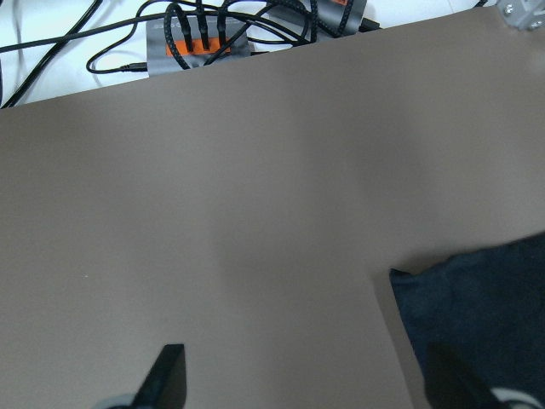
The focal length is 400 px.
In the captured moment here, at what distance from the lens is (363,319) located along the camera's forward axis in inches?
10.76

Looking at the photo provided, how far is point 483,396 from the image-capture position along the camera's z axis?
9.8cm

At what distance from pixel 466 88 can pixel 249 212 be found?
8.13 inches

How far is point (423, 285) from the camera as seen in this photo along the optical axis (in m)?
0.28

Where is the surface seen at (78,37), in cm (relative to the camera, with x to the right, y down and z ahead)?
(-18.1, -15.8, 36.9)

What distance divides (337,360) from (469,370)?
168 mm

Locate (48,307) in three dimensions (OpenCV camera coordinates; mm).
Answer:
(-152, 68, 267)

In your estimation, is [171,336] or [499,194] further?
[499,194]

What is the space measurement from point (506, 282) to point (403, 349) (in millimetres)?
87

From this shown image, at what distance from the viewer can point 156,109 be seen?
0.31 metres

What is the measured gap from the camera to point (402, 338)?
0.27 metres

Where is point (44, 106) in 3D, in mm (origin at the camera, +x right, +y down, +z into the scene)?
(-174, -76, 301)

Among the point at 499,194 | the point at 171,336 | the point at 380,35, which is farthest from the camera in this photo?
the point at 380,35

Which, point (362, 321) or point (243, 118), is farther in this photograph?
point (243, 118)

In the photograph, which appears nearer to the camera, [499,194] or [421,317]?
[421,317]

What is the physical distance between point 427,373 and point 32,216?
0.27 metres

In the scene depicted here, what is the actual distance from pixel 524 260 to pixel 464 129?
0.358 ft

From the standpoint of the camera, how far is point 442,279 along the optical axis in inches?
10.87

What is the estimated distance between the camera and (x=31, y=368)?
0.26 meters

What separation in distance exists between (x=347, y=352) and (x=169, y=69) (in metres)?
0.28

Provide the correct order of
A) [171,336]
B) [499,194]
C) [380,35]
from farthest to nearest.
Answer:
[380,35] → [499,194] → [171,336]

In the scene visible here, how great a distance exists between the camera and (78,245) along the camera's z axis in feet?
0.91

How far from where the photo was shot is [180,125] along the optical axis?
30.5 cm
